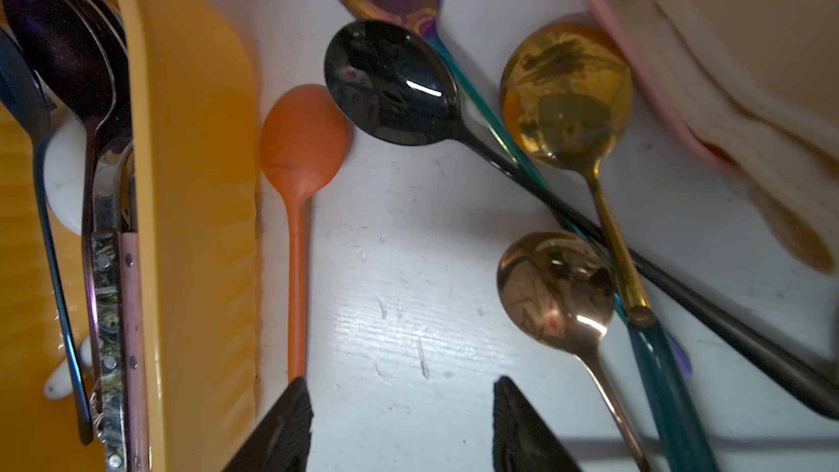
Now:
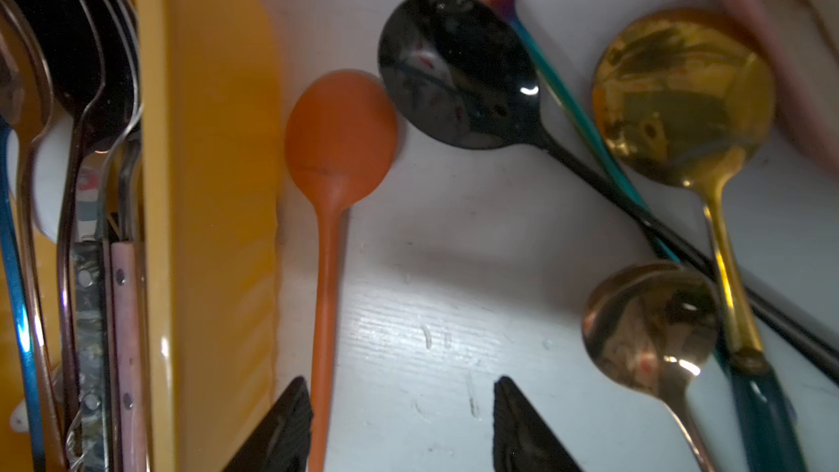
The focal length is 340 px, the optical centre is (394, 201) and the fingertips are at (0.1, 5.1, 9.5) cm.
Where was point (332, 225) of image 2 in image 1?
[298, 213]
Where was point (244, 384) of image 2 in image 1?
[225, 342]
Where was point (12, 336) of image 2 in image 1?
[50, 316]
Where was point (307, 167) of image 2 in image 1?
[275, 164]
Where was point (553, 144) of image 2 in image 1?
[472, 139]
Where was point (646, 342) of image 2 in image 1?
[550, 300]
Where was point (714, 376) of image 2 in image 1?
[619, 332]
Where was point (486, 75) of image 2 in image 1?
[405, 84]
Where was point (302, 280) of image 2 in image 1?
[278, 263]
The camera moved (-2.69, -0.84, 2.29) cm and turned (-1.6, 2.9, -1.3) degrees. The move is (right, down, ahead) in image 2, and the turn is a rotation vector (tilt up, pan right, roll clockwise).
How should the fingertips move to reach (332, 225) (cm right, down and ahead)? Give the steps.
Same point in image 1: (298, 213)
Lens distortion: small
With the camera's turn undone = (298, 213) rotated by (1.6, -2.9, 1.3) degrees = (279, 201)
Shift in x = 279 - 332 = -53 px
Pixels from centre = 279 - 394 = -115 px
Depth = (focal length * move right - pixels from centre * move ahead) / shift = (340 * (-2.69) - (-115) * 2.29) / (-53) = (-914.6 - (-263.35)) / (-53) = -651.25 / (-53) = 12.3 cm
Right of the camera = (x - centre x) * depth / focal length = (332 - 394) * 12.3 / 340 = -2.2 cm
Down from the camera = (y - centre y) * depth / focal length = (225 - 201) * 12.3 / 340 = 0.9 cm
From the fingertips = (right, down, depth) - fingertips = (-2.2, 0.9, 12.3) - (0.1, 5.1, 9.5) = (-2.3, -4.2, 2.8) cm
Between the fingers? no
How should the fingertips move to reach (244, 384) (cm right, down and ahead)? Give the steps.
Same point in image 1: (225, 342)
Lens distortion: small
With the camera's turn undone = (225, 342) rotated by (1.6, -2.9, 1.3) degrees = (202, 331)
Shift in y = 331 - 384 = -53 px
Pixels from centre = 331 - 201 = 130 px
Depth = (focal length * move down - pixels from centre * move ahead) / shift = (340 * (-0.84) - 130 * 2.29) / (-53) = (-285.6 - 297.7) / (-53) = -583.3 / (-53) = 11.0 cm
Right of the camera: about -4.9 cm
Down from the camera: about 5.5 cm
From the fingertips = (right, down, depth) - fingertips = (-4.9, 5.5, 11.0) - (0.1, 5.1, 9.5) = (-5.0, 0.4, 1.5) cm
Between the fingers? maybe
